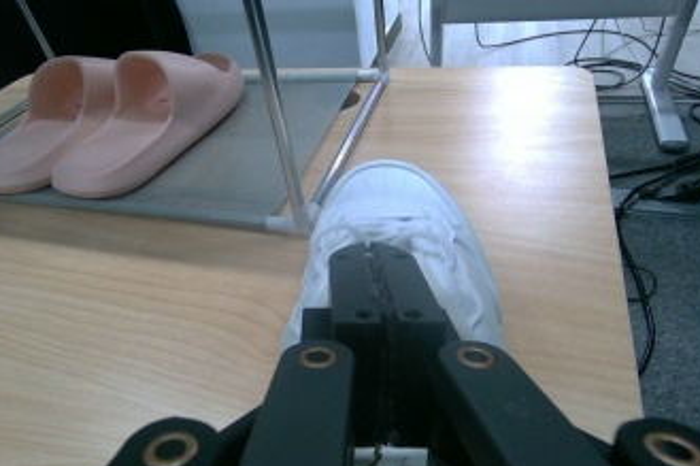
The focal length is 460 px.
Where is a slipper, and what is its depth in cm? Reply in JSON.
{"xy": [71, 88], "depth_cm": 50.2}
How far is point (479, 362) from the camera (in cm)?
7.0
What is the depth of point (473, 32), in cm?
216.1
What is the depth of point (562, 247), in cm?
30.0
